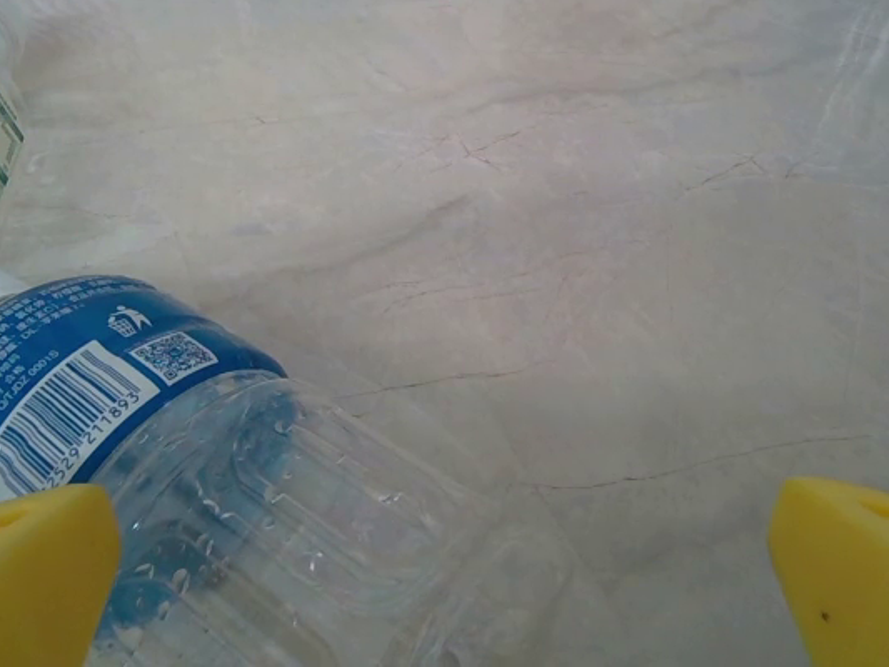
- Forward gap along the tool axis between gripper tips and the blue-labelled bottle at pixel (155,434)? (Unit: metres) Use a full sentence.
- Depth-wise, along the approach, the blue-labelled bottle at pixel (155,434) lies in front of the fingers by 0.02 metres.
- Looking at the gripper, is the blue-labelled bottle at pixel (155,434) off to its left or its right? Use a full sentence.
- Horizontally, the blue-labelled bottle at pixel (155,434) is offset from the gripper to the left.
